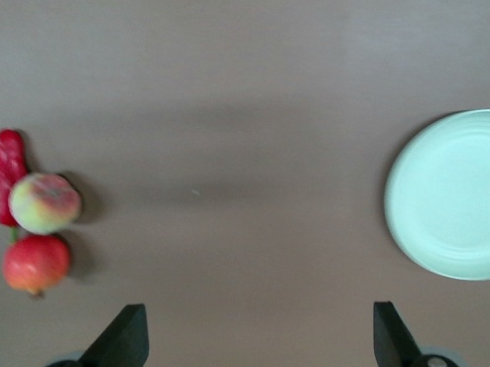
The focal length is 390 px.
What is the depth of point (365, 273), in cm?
54.4
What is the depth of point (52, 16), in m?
0.495
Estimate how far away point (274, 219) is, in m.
0.536
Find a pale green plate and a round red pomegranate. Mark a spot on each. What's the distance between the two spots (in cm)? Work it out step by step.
Pale green plate: at (483, 188), depth ≈ 49.5 cm
Round red pomegranate: at (38, 260), depth ≈ 52.2 cm
Difference in the image plane ≈ 60.5 cm
Depth difference = 52.2 - 49.5 = 2.7 cm
Total distance = √(difference in the image plane² + depth difference²) = √(60.5² + 2.7²) = 60.6 cm
